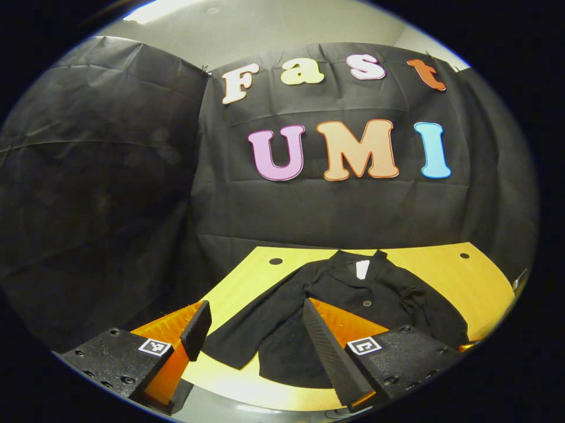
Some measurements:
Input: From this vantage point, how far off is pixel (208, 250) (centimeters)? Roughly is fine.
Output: 98 centimeters
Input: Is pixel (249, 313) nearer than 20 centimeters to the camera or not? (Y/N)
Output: N
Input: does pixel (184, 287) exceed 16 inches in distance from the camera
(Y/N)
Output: Y
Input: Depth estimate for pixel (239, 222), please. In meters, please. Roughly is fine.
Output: 0.95 meters
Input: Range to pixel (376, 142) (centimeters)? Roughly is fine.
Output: 67 centimeters
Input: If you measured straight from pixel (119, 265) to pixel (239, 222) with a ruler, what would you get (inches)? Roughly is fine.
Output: 25 inches
